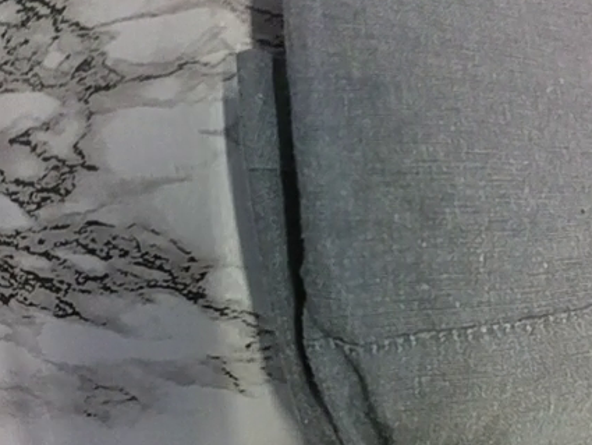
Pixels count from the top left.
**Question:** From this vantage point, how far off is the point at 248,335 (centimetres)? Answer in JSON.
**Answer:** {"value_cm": 10.5}

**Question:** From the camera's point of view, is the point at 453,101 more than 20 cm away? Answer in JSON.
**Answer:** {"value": false}

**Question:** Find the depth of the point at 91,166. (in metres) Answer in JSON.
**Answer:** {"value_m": 0.099}

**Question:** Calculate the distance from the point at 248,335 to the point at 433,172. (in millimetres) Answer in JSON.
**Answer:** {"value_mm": 58}

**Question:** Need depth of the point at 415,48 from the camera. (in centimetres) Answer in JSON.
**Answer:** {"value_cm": 10.9}

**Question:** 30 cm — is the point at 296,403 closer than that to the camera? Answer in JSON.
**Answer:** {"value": true}

